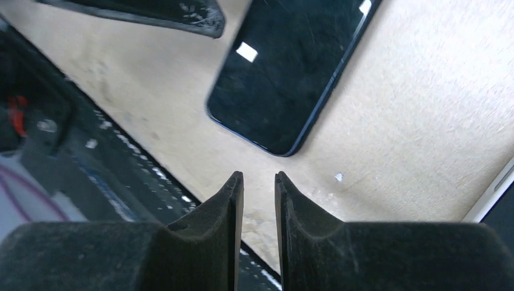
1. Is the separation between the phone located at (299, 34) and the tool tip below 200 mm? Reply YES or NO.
YES
